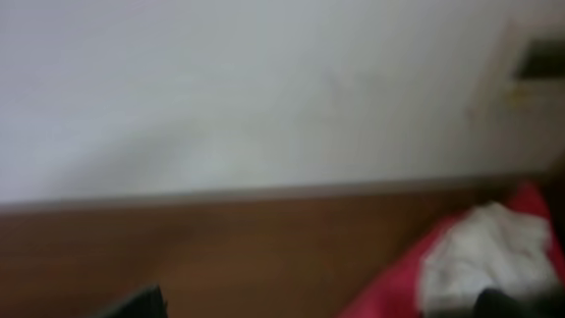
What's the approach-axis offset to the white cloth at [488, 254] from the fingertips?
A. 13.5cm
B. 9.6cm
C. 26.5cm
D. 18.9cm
C. 26.5cm

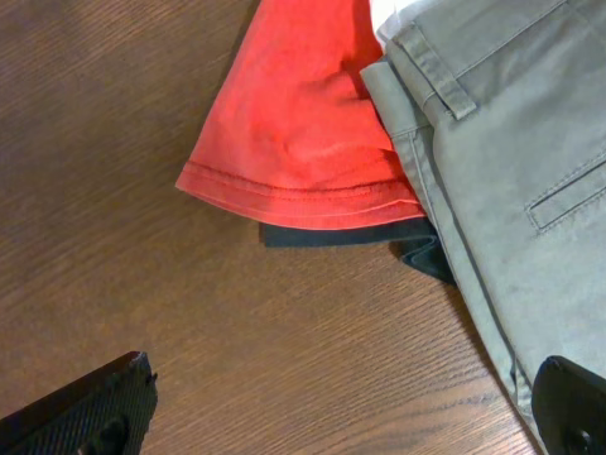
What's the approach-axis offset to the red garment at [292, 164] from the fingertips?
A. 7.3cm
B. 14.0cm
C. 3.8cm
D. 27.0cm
B. 14.0cm

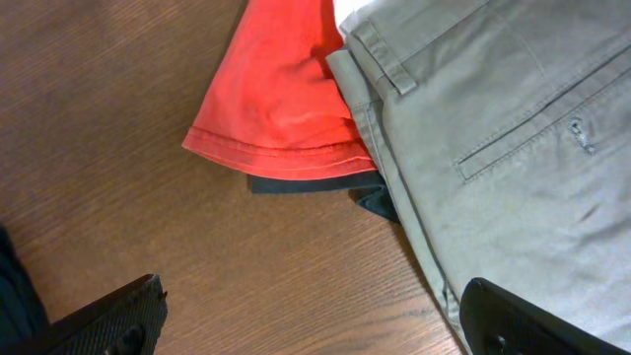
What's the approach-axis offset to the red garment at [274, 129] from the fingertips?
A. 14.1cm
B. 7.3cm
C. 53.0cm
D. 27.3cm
A. 14.1cm

